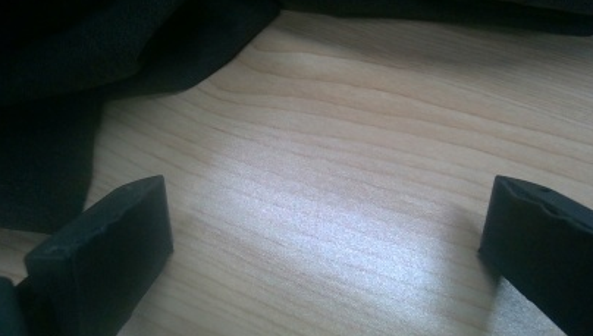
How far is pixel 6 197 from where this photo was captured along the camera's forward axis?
0.086 m

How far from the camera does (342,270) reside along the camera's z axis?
0.095m

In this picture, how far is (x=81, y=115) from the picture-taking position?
111mm

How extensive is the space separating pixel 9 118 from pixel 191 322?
0.079 meters

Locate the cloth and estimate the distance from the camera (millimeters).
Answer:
(97, 59), 90 millimeters

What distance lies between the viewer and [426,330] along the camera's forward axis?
0.288 feet

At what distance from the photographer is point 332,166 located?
11.0cm

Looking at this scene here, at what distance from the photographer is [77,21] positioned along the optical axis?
8.6 cm

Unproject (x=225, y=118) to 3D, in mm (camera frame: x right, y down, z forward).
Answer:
(-27, -19, 119)

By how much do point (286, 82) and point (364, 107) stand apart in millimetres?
32

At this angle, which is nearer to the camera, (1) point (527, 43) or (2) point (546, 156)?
(2) point (546, 156)

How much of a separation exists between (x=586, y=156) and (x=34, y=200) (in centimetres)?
17.8

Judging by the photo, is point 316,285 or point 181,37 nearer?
point 316,285

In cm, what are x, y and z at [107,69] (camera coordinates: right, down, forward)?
(-5.6, -2.9, 9.4)

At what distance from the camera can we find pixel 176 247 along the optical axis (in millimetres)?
99

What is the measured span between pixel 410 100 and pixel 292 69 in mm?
48

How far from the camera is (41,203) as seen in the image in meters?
0.093

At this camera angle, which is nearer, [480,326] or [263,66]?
[480,326]
